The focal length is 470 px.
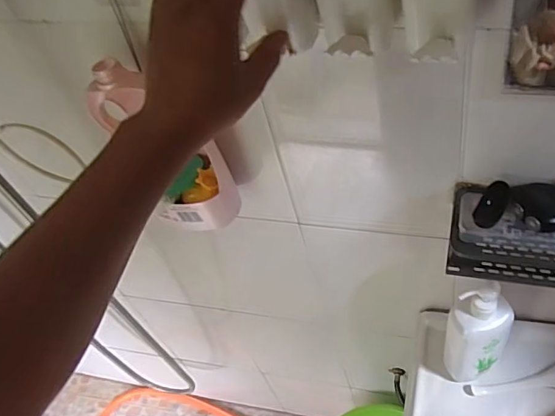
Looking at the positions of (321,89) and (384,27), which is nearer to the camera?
(384,27)

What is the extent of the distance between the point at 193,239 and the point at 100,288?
734mm

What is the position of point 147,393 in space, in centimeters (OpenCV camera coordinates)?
(-41.6, 62.6, 171.4)

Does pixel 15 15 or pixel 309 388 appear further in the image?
pixel 309 388

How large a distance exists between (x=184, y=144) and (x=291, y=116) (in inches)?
75.58

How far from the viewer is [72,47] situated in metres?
0.652

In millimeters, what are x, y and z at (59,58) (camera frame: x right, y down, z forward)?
(-271, -193, 683)

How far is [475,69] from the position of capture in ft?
1.528

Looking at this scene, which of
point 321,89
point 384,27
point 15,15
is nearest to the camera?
point 384,27

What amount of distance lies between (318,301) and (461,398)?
629 mm

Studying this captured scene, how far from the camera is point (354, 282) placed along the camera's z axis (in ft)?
4.346

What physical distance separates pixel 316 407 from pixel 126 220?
1193mm

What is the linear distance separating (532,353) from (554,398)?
8.0 centimetres

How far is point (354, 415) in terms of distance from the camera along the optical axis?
1.198m

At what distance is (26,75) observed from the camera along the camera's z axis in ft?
2.238

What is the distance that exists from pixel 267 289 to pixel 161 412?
2.287 feet

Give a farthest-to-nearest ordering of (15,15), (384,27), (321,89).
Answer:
(321,89), (15,15), (384,27)

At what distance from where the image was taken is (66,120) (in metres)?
0.733

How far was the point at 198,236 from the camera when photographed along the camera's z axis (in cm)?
109.1

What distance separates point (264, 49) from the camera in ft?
1.264

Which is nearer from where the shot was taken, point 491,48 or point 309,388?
point 491,48

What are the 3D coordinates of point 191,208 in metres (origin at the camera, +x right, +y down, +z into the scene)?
(-0.109, 0.000, 0.682)

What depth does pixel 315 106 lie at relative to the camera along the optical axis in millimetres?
2183
